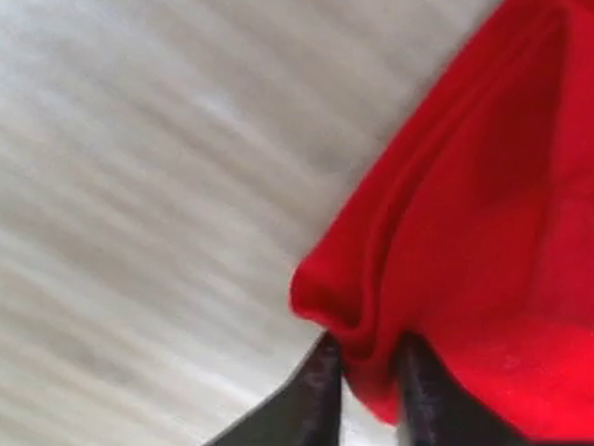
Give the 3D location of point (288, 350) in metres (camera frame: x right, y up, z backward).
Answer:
(-0.002, -0.028, -0.152)

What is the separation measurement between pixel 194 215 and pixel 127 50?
0.107ft

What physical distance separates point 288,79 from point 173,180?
3.0cm

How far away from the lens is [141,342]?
0.503ft

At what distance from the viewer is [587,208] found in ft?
0.419

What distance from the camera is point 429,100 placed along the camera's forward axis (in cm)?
12.5

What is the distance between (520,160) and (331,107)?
3.7 cm

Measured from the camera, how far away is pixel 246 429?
93 mm

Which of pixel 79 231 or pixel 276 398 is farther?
pixel 79 231

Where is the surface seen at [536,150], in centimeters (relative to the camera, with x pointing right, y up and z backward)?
(4.5, 1.4, -12.7)

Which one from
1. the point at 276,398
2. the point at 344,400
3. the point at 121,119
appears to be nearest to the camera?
the point at 276,398

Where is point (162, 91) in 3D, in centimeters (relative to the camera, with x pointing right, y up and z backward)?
(-2.3, 2.3, -12.9)

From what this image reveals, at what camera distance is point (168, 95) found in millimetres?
129

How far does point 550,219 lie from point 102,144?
8.5 cm

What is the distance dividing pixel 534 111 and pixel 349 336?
5.8cm

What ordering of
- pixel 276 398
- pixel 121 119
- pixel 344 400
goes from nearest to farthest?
pixel 276 398 → pixel 121 119 → pixel 344 400

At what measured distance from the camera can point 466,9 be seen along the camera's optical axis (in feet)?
0.392

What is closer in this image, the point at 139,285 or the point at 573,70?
the point at 573,70

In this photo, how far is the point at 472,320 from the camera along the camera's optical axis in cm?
14.2

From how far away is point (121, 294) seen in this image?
148mm

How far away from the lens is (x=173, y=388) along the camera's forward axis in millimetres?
158

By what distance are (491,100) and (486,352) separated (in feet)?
0.177

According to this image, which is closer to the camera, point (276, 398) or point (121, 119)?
point (276, 398)
